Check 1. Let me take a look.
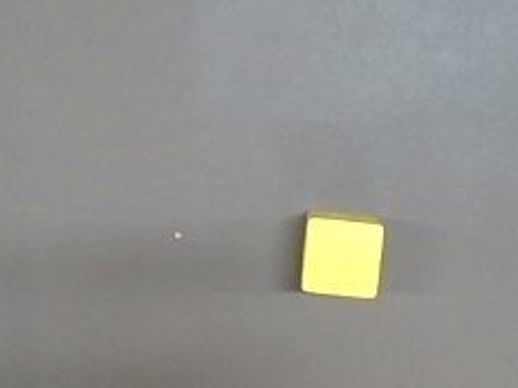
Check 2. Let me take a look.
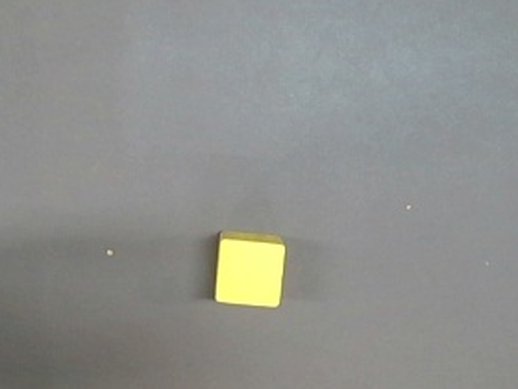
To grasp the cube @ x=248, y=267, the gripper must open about 5.2 centimetres.
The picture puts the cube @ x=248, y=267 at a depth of 54.3 centimetres.
